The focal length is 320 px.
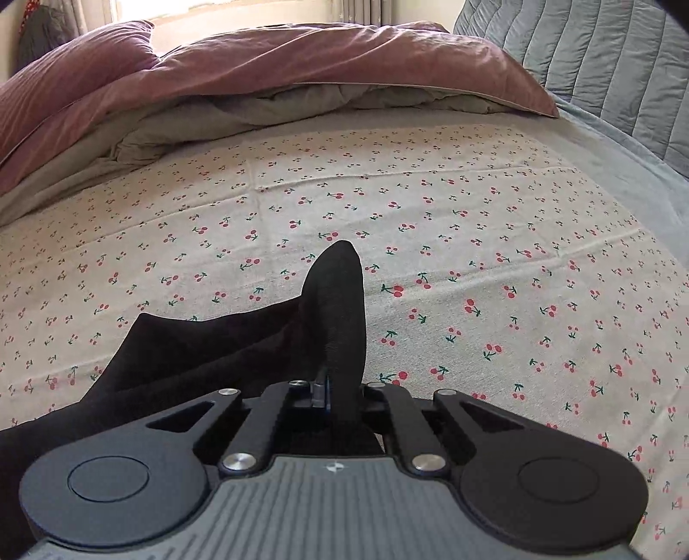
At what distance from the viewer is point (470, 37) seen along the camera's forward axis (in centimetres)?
68.1

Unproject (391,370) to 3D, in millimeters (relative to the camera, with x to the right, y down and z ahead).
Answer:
(37, 51, 208)

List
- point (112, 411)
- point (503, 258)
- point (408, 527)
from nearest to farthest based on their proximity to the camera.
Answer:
point (408, 527)
point (112, 411)
point (503, 258)

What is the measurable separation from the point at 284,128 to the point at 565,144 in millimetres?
644

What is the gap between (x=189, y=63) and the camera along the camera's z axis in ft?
1.409

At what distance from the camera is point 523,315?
9.26 inches

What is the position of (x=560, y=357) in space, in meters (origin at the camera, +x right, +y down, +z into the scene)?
(0.178, 0.051, 0.204)

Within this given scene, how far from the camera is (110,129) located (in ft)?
1.387

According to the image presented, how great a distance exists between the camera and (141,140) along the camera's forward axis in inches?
17.79

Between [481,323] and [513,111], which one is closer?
[481,323]

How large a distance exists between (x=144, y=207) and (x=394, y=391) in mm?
403

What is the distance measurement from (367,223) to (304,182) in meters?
0.113

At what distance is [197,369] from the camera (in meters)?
0.180

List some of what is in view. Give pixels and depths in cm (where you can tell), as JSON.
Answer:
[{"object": "grey quilted cover", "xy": [603, 56]}, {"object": "cherry-print sheet", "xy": [430, 224], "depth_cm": 31.8}, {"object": "black pants", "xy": [215, 358], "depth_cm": 18.7}, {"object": "pink duvet", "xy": [302, 60], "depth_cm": 48.5}]

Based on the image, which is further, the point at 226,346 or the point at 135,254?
the point at 135,254

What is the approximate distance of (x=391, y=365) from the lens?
211 millimetres

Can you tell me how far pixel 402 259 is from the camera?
0.279 m

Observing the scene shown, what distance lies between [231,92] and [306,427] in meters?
0.575
